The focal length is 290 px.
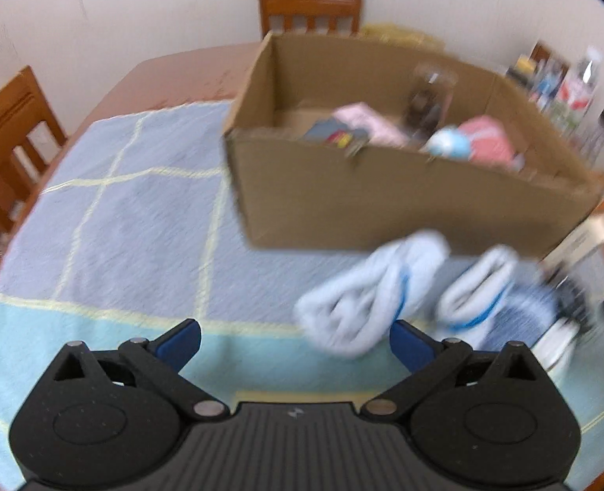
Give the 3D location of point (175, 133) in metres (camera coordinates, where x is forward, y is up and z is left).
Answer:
(0.313, 0.137, 0.152)

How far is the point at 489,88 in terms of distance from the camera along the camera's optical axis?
0.919ft

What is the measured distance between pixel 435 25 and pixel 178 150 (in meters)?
1.227

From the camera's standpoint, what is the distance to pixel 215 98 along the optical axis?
1.227 ft

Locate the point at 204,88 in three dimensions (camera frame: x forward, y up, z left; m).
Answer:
(0.397, 0.249, 0.152)

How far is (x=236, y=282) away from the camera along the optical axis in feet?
0.682

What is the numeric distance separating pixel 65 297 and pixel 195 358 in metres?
0.136

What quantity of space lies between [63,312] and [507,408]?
281 mm

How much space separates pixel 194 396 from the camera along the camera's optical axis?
0.063 m

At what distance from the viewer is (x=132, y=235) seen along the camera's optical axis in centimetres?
22.6

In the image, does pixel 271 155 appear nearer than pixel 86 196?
Yes

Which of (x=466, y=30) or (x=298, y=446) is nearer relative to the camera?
(x=298, y=446)

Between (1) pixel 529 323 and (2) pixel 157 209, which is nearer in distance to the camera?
(1) pixel 529 323

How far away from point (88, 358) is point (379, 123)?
12.10 inches

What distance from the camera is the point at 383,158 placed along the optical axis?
13.8 cm

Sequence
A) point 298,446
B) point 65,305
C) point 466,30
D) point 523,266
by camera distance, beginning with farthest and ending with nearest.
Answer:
point 466,30, point 523,266, point 65,305, point 298,446

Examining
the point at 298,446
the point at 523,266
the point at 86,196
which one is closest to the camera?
the point at 298,446

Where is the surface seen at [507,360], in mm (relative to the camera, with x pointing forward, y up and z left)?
(72, -36, -67)

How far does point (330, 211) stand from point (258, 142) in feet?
0.207

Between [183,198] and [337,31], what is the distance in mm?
1049

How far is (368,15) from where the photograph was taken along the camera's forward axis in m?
0.878

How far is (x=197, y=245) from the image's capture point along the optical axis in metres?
0.224

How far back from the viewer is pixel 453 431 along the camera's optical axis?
46 millimetres
